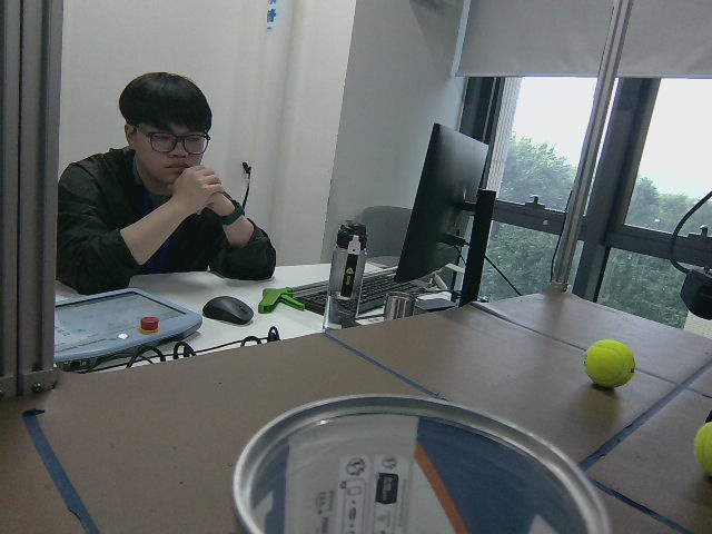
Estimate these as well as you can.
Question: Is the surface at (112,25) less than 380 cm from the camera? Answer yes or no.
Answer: yes

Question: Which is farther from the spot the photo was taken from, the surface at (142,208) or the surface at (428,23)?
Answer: surface at (428,23)

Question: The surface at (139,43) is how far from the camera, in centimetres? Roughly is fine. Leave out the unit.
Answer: 230

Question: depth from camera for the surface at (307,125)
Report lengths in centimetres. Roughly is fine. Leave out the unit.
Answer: 249

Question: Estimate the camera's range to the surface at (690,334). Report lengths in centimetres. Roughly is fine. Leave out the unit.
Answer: 112

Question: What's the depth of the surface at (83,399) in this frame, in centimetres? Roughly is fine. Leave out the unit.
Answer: 51

